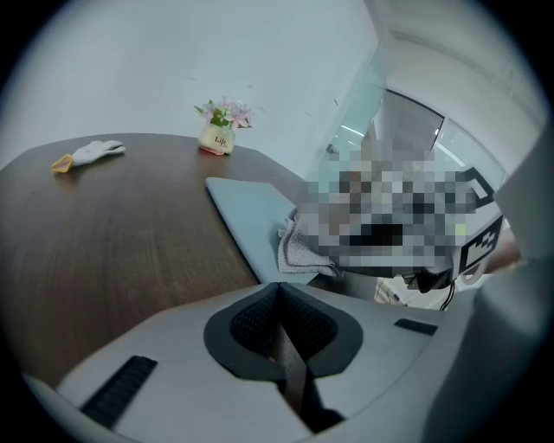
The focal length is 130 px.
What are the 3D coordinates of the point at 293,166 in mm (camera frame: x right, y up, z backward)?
(131, 485, -1109)

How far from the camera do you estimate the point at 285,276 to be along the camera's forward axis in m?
0.132

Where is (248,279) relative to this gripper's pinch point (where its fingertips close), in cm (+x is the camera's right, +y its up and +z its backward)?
(-3.9, -0.5, -1.4)

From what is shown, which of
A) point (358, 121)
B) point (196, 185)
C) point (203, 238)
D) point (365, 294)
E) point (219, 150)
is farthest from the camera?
point (358, 121)

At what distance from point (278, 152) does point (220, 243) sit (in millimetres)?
938

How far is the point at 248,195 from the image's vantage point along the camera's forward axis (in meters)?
0.232

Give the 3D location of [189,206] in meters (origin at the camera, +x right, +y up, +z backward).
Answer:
(-0.129, 0.021, -0.166)

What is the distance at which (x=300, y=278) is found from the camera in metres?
0.139

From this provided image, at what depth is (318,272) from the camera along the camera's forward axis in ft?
0.503

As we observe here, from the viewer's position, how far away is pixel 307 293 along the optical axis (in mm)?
87

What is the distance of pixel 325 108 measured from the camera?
0.884m

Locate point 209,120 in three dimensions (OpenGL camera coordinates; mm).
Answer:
(-221, 318, -325)

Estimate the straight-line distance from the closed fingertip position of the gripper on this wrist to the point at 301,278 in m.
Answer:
0.036

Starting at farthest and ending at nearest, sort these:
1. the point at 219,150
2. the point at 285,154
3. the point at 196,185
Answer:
1. the point at 285,154
2. the point at 219,150
3. the point at 196,185

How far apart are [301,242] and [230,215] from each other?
9.8 cm

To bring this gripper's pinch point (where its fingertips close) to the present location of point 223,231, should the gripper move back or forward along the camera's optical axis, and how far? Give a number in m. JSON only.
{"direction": "forward", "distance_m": 0.050}

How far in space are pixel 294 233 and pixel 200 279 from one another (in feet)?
0.343

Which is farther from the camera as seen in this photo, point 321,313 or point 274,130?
point 274,130

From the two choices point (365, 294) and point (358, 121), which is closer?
point (365, 294)

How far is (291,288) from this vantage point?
3.83 inches

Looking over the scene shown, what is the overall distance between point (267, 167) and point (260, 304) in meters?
0.508

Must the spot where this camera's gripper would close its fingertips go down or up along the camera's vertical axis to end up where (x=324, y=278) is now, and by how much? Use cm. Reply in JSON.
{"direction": "down", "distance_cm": 2.5}

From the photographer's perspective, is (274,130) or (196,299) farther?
(274,130)

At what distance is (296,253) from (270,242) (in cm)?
3.7

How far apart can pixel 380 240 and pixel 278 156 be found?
3.175 feet

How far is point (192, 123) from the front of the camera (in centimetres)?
44.9

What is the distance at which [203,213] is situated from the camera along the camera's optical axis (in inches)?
6.67
